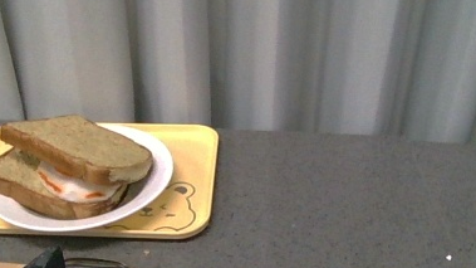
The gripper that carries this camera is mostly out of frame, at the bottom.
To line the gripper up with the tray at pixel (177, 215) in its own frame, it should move 54 millimeters to the left and 267 millimeters down.
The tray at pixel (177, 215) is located 449 millimeters from the end effector's fingertips.
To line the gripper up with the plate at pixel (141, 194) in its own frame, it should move 91 millimeters to the left and 237 millimeters down.
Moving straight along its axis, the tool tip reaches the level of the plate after 356 millimeters.
